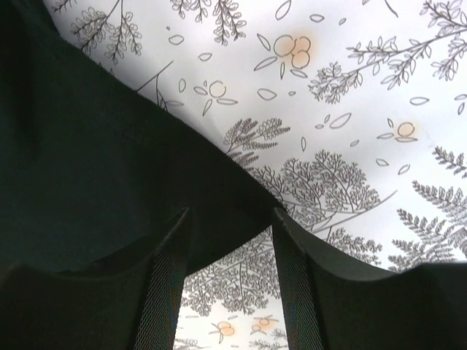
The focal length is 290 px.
Straight-line range from the fingertips to the black cloth at (99, 165): 8 cm.
